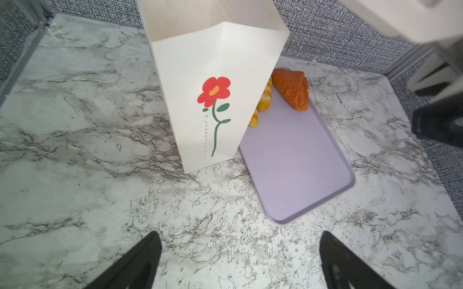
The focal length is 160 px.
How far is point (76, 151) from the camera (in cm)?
30.3
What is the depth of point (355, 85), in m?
0.590
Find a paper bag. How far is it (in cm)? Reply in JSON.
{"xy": [217, 41], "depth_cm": 12.2}
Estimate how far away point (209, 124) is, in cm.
21.7
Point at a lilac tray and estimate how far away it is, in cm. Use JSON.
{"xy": [299, 169], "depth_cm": 39.8}
